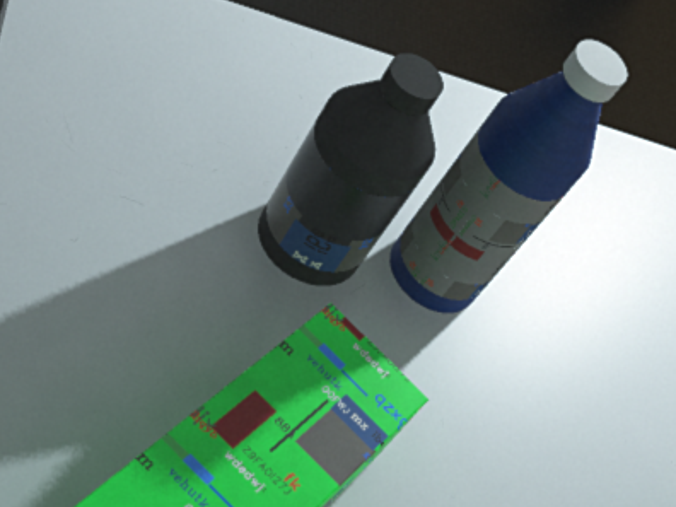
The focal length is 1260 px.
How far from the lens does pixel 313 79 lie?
822 mm

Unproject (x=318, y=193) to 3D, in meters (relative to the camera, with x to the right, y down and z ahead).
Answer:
(-0.010, -0.032, 0.671)

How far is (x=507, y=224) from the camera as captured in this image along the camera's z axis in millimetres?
682

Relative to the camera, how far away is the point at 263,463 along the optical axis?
560 millimetres

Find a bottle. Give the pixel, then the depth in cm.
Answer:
(506, 181), 66.1 cm

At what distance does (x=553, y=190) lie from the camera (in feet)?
2.169

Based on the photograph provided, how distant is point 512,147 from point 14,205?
0.262 m

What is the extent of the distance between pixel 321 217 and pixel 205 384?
0.108 m

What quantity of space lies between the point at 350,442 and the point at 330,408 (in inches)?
0.75

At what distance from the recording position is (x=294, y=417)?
58.0 cm

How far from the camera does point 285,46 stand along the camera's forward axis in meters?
0.830

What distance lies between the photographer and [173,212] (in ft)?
2.339

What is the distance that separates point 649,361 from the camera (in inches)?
31.37

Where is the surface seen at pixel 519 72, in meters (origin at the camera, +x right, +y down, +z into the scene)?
(0.321, -0.320, 2.217)
